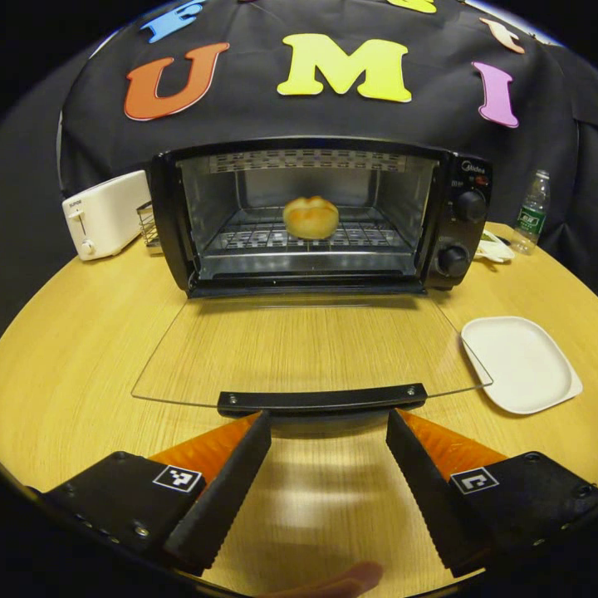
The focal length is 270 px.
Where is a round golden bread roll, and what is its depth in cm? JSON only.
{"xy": [311, 217], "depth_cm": 28.4}
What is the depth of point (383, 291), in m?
0.283
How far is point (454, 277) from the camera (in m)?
0.281
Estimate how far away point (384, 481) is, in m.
0.137
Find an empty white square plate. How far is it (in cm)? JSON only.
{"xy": [521, 364], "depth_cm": 21.1}
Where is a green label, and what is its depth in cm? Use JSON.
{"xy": [532, 213], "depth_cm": 37.4}
